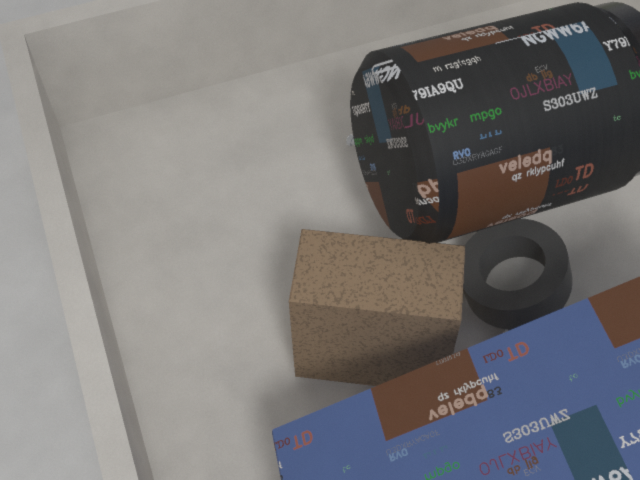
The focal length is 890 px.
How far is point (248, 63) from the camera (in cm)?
53.1
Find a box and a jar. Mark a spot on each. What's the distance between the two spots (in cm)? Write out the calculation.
Box: pixel (373, 306), depth ≈ 36.3 cm
Jar: pixel (499, 119), depth ≈ 35.3 cm
Difference across the image ≈ 9.0 cm
Depth difference = 36.3 - 35.3 = 1.0 cm
Distance = √(difference across the image² + depth difference²) = √(9.0² + 1.0²) = 9.1 cm
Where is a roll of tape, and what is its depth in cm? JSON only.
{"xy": [513, 246], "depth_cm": 44.5}
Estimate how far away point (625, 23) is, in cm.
38.1
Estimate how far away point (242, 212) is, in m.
0.482
